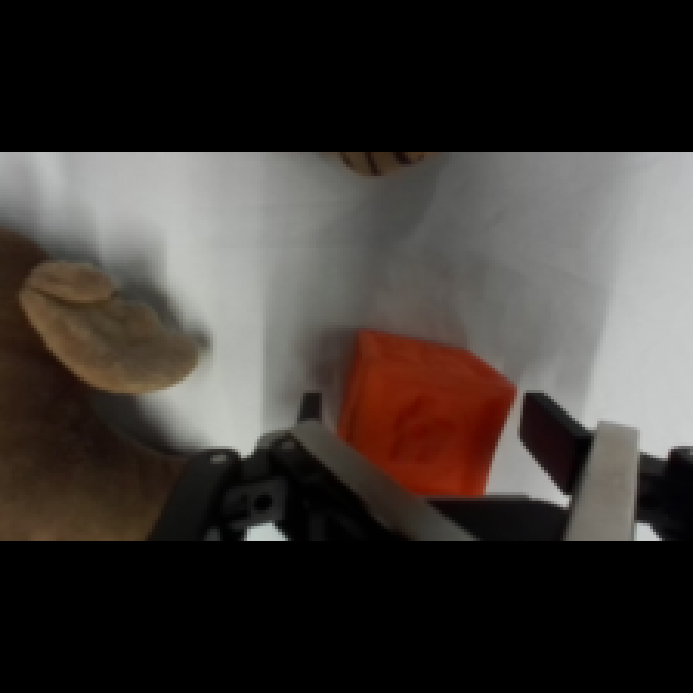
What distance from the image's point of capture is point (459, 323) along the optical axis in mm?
166

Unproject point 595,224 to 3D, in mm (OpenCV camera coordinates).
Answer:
(105, -54, 158)

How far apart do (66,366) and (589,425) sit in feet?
0.725

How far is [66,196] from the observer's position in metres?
0.151

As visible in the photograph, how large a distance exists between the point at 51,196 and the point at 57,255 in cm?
2.3

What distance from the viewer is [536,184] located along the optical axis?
6.06 inches

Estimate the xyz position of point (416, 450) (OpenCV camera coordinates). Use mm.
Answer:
(23, 33, 125)

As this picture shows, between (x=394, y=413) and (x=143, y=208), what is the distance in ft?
0.425

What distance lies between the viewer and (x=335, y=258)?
158mm

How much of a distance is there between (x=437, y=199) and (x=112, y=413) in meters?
0.172

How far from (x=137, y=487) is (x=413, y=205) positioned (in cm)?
15.6

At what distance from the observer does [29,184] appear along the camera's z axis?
0.150 meters

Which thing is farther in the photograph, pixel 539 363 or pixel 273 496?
pixel 539 363

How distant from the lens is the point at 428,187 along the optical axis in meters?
0.153

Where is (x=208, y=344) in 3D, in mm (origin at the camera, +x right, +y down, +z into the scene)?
(-61, -3, 165)

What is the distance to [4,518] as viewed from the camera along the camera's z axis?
0.115m

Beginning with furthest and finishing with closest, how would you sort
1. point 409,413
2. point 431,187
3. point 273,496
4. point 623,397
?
1. point 623,397
2. point 431,187
3. point 409,413
4. point 273,496

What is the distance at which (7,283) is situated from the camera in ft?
0.384

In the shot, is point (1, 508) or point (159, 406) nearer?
point (1, 508)

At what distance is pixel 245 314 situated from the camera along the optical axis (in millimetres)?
163

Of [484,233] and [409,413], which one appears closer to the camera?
[409,413]

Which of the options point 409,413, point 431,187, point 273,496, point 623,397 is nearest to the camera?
point 273,496
